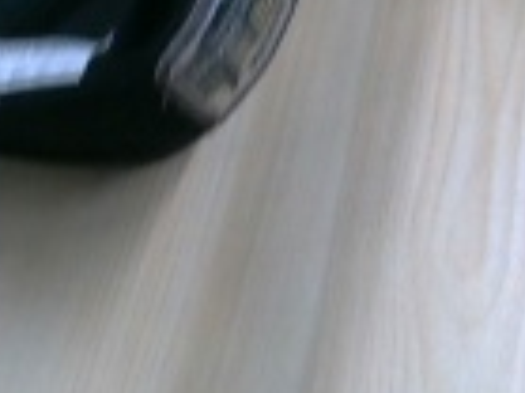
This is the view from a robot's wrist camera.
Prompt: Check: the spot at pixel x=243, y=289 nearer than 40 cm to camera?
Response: yes

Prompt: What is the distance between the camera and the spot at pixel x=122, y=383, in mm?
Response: That's 200 mm.

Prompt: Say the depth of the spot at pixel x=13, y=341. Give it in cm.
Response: Its depth is about 20.2 cm.

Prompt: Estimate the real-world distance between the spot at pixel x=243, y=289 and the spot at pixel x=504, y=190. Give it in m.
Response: 0.077 m

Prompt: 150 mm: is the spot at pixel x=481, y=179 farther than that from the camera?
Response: yes

